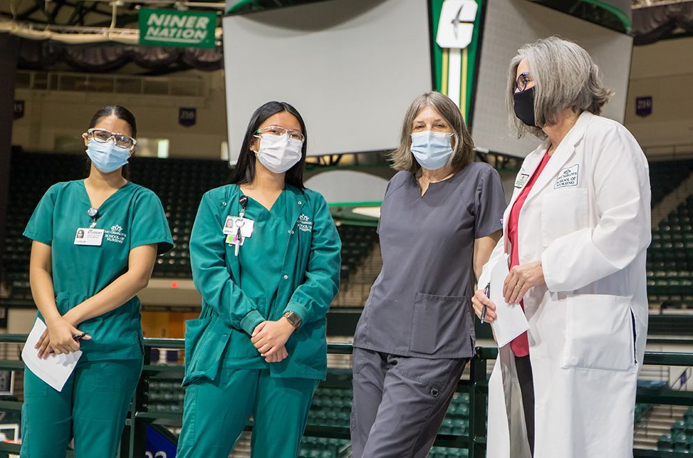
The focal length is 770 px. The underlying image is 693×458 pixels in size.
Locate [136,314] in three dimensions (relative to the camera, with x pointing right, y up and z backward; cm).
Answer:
(-86, -35, -315)

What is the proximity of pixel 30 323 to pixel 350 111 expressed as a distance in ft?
37.1

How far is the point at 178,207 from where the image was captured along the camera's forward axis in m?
19.5

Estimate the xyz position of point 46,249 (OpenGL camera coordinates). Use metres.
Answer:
(-1.22, -0.08, -3.14)

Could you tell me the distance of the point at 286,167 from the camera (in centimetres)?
298

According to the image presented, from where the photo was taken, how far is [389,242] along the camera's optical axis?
2.78 m

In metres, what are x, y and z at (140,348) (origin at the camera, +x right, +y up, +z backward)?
(-0.83, -0.48, -3.11)

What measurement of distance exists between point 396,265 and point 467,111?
19.0 ft

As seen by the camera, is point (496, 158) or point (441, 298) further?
point (496, 158)

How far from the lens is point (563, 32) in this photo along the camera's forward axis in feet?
28.8

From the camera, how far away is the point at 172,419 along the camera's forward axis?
369 centimetres

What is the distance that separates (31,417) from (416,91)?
6326mm

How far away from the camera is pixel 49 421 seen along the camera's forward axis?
293 centimetres

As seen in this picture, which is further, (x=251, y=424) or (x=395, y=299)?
(x=251, y=424)

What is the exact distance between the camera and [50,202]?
3180mm

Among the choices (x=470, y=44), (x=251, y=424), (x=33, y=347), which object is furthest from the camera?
(x=470, y=44)

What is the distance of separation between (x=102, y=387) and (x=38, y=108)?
65.0 ft

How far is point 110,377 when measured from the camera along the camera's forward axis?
9.80 ft

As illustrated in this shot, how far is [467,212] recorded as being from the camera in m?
2.67

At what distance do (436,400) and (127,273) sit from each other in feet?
4.31

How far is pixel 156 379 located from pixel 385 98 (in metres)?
5.75

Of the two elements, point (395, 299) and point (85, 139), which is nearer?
point (395, 299)

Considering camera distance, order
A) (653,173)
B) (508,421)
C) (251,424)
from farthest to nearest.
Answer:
(653,173) → (251,424) → (508,421)
